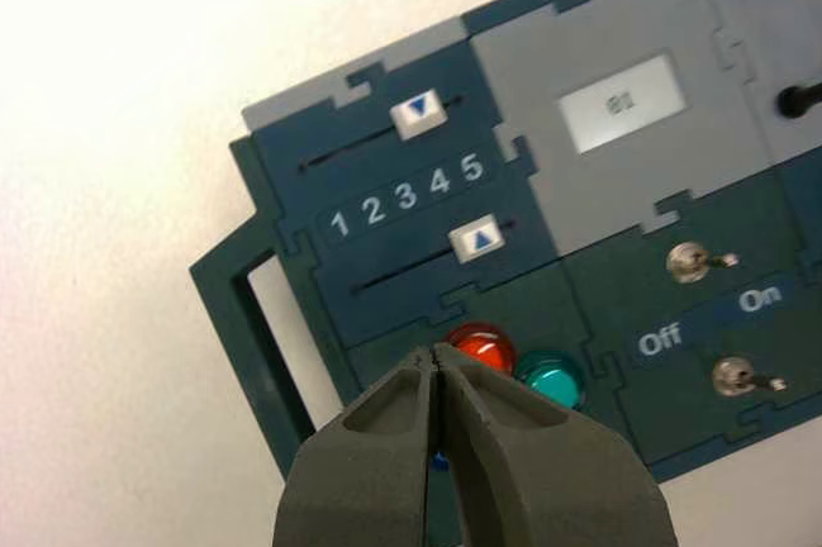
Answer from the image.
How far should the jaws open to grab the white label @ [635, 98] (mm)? Close to 25 millimetres.
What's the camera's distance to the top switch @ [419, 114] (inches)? Its depth is about 8.4 inches.
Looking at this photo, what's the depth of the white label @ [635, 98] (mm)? Around 231 millimetres.
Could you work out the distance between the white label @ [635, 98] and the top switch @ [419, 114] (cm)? That's roughly 9.4 centimetres.
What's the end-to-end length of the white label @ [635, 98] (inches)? Looks like 1.9 inches.
